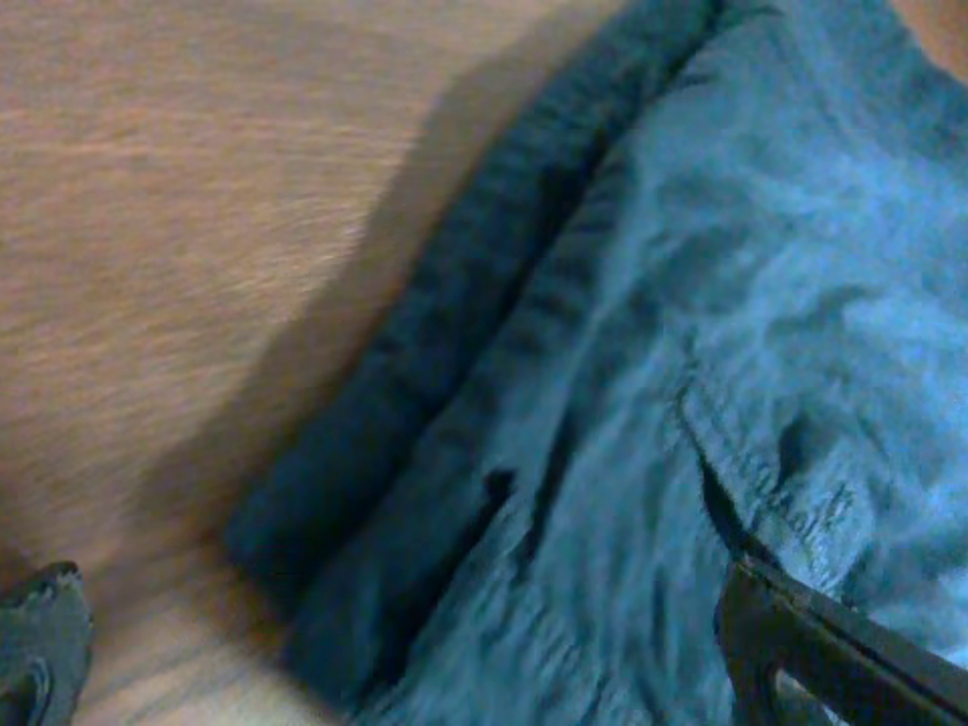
sideways offset of the navy fabric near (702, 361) from fingertips	Right by 79 millimetres.
the navy fabric camera range	174 millimetres.
